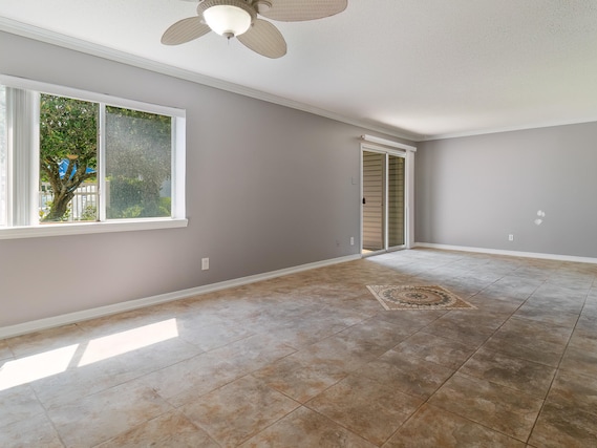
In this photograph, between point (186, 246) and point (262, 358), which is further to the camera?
point (186, 246)

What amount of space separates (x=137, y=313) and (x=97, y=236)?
785 mm

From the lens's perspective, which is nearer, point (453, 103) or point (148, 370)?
point (148, 370)

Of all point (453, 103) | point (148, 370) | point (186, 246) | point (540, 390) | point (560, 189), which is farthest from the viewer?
point (560, 189)

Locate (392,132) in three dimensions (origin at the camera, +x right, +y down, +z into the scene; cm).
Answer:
(186, -180, 659)

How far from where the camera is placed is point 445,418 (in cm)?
159

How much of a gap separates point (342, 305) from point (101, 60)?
3164 millimetres

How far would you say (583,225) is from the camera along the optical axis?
213 inches

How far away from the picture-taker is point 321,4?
166cm

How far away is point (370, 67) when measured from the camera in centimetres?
340

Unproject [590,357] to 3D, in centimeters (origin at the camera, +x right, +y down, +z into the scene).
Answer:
(193, 88, 217)

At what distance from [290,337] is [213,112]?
2637mm

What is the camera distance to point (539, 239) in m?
5.86

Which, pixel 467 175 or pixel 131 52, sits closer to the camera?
pixel 131 52

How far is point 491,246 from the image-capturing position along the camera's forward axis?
6.41 metres

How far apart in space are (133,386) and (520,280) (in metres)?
4.42

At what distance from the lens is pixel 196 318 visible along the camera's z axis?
3021 millimetres

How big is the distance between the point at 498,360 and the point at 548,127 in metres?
5.30

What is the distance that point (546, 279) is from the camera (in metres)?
4.26

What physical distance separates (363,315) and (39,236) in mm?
2781

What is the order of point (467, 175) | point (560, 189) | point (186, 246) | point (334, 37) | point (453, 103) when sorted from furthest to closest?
point (467, 175)
point (560, 189)
point (453, 103)
point (186, 246)
point (334, 37)

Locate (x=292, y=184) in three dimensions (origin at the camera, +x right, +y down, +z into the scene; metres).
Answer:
(-0.08, -0.56, 4.75)

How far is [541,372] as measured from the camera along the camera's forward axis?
1.99 m
